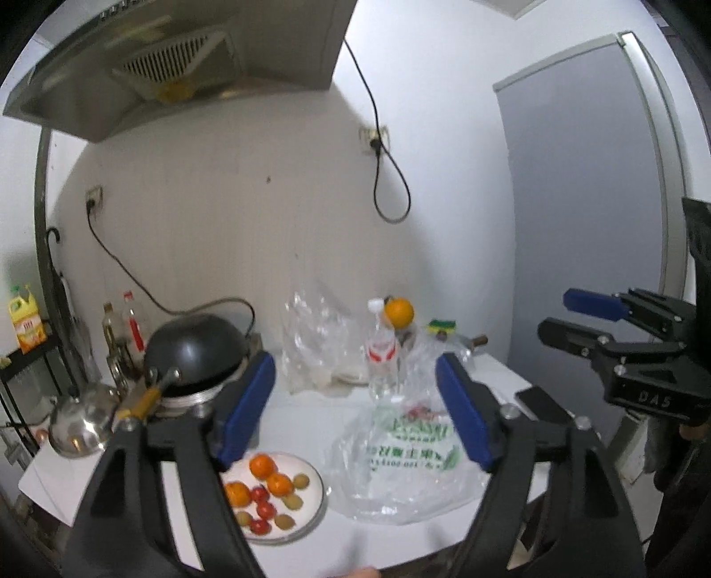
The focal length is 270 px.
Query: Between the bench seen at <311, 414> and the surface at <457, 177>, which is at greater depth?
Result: the surface at <457, 177>
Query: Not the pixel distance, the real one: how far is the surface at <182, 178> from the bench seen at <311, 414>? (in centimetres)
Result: around 75.5 cm
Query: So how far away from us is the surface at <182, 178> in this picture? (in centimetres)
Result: around 66.9 cm
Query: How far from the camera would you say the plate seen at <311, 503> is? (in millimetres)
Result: around 305 mm
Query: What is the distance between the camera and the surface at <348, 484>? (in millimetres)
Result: around 323 mm
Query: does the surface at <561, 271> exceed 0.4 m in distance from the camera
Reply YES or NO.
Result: YES
